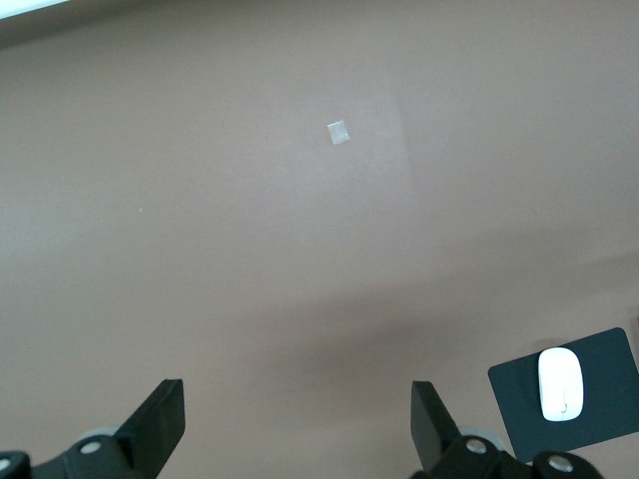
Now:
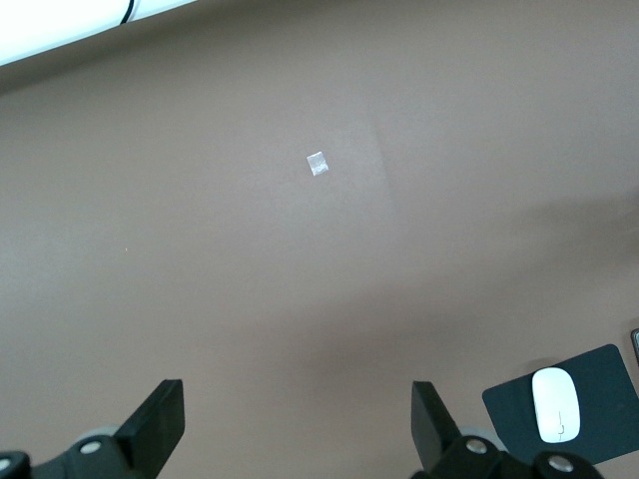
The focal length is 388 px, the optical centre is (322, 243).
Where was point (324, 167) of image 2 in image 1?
[346, 136]
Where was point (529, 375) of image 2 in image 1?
[536, 354]
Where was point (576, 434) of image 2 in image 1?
[578, 413]
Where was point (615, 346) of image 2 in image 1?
[622, 330]
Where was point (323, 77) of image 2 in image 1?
[350, 44]
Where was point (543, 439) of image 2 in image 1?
[546, 417]
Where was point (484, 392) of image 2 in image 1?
[490, 369]
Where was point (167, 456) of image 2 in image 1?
on the gripper
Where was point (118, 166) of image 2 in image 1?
[135, 124]
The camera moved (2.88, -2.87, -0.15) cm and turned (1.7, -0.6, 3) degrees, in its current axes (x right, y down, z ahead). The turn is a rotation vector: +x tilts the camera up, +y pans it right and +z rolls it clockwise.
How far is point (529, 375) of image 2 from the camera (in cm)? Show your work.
In image 1: (536, 354)
Lens distortion: small
Corrected for the turn = (536, 354) rotated by (-1.7, 0.6, -3) degrees = (549, 356)
Disparity in x = 549 − 529 = 20 px
Pixels from centre = 549 − 322 = 227 px
Depth = (focal length × move right − pixels from centre × move ahead) / disparity = (388 × 2.88 − 227 × (-0.15)) / 20 = (1117.44 − (-34.05)) / 20 = 1151.49 / 20 = 57.6 cm
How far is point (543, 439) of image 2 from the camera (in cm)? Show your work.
In image 1: (546, 417)
Lens distortion: small
Corrected for the turn = (546, 417) rotated by (-1.7, 0.6, -3) degrees = (564, 420)
Disparity in x = 564 − 543 = 21 px
Pixels from centre = 564 − 322 = 242 px
Depth = (focal length × move right − pixels from centre × move ahead) / disparity = (388 × 2.88 − 242 × (-0.15)) / 21 = (1117.44 − (-36.3)) / 21 = 1153.74 / 21 = 54.9 cm
